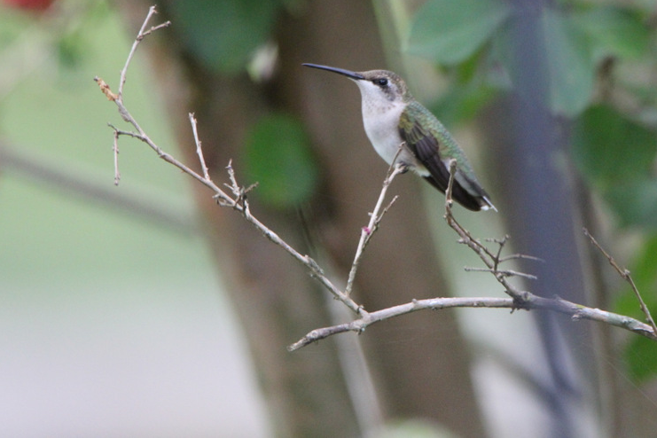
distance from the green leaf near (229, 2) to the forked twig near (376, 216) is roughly 25.1 cm
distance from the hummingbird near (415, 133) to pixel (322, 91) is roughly 22.4 cm
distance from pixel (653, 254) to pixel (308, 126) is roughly 23.4 cm
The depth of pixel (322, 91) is 65.3 cm.
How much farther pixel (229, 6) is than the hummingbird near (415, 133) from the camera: 19.4 cm.
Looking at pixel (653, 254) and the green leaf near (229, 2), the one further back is pixel (653, 254).
